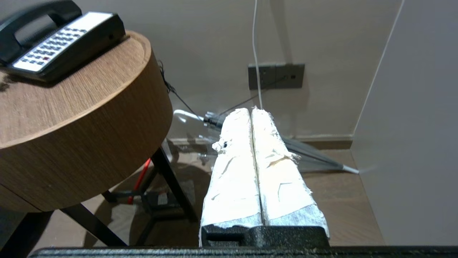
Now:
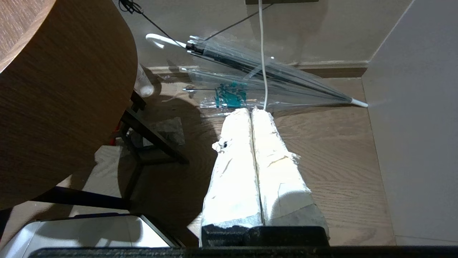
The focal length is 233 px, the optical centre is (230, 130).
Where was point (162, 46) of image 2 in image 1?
[185, 121]
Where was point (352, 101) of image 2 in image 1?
[343, 167]
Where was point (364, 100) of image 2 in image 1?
[355, 167]
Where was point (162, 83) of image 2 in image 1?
[180, 153]
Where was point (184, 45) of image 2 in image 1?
[202, 118]
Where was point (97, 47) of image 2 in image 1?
[154, 97]
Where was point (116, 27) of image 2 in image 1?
[165, 91]
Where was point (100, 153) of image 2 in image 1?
[116, 211]
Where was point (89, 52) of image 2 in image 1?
[150, 99]
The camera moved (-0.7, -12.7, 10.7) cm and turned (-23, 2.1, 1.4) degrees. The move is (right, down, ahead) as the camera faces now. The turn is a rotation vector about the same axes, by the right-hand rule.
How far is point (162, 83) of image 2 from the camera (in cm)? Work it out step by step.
Same point in image 1: (180, 153)
Lens distortion: small
With the camera's turn undone = (180, 153) rotated by (23, -2.1, -1.4) degrees = (168, 58)
Disparity in y = 58 − 83 = -25 px
Pixels from centre = 58 − 130 = -72 px
Depth = (focal length × move down − pixels from centre × move ahead) ÷ disparity = (233 × (-12.7) − (-72) × 10.7) ÷ (-25) = (-2959.1 − (-770.4)) ÷ (-25) = -2188.7 ÷ (-25) = 87.5 cm
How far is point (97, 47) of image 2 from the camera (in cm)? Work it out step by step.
Same point in image 1: (154, 97)
Lens distortion: small
With the camera's turn undone = (154, 97) rotated by (23, -2.1, -1.4) degrees = (129, -9)
Disparity in y = -9 − 47 = -56 px
Pixels from centre = -9 − 130 = -139 px
Depth = (focal length × move down − pixels from centre × move ahead) ÷ disparity = (233 × (-12.7) − (-139) × 10.7) ÷ (-56) = (-2959.1 − (-1487.3)) ÷ (-56) = -1471.8 ÷ (-56) = 26.3 cm
